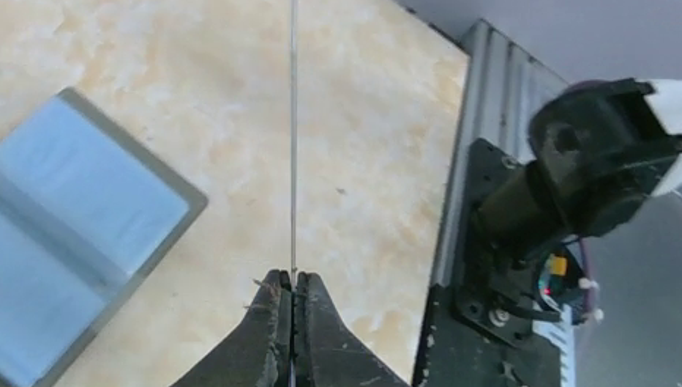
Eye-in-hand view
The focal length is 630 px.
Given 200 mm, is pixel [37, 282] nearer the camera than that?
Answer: Nope
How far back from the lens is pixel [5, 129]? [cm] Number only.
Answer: 33.5
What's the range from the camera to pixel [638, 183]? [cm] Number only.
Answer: 41.1
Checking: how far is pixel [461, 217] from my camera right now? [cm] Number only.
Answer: 50.8
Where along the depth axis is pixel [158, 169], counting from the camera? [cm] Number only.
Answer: 35.4
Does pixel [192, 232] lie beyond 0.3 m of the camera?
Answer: Yep
